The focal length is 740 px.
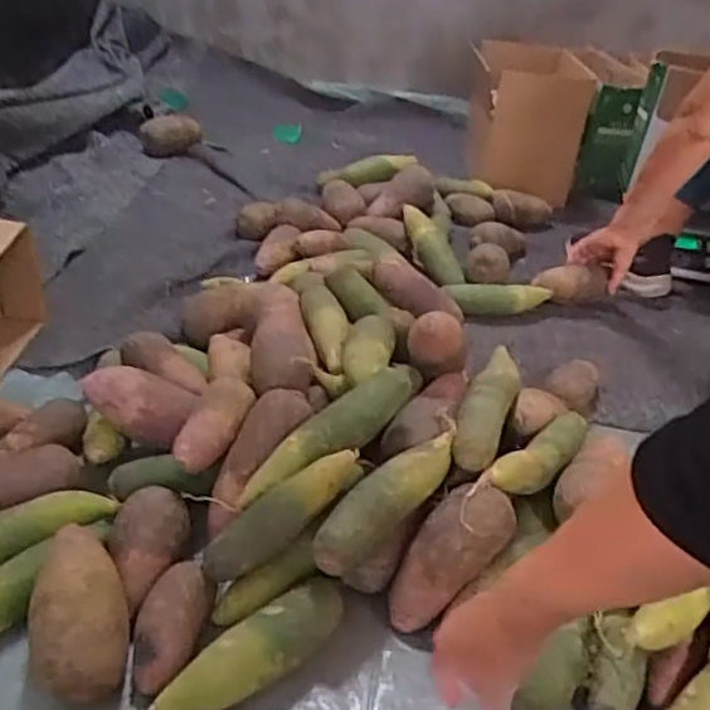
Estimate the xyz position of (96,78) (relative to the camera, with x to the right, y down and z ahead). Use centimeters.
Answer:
(-66.8, -71.3, 190.5)

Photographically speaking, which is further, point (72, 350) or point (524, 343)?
point (524, 343)

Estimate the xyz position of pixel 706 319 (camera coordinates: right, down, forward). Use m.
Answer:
(0.639, -0.065, 1.340)

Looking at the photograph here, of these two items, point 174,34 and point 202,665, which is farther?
point 174,34

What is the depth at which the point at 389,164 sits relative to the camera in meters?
1.655

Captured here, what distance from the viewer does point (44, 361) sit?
107.5cm

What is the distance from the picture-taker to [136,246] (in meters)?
1.383

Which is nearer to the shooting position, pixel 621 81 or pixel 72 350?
pixel 72 350

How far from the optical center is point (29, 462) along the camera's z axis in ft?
2.660

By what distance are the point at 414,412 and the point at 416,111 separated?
159.5cm

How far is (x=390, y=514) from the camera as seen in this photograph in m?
0.735

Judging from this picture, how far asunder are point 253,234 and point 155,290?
0.860 feet

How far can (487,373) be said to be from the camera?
0.892m

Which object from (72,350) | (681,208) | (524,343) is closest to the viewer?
(72,350)

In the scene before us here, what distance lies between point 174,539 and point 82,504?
11.3 cm

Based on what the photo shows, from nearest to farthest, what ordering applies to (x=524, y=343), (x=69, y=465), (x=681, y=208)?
(x=69, y=465) → (x=524, y=343) → (x=681, y=208)

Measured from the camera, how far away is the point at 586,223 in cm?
170.4

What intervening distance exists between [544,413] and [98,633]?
544mm

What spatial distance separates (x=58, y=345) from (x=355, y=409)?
21.82 inches

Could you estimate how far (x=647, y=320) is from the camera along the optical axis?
52.98 inches

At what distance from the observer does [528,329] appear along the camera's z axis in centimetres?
125.5

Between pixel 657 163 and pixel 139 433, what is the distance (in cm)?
83.8

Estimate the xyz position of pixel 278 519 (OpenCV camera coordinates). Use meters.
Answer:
(-0.072, 0.156, 0.702)
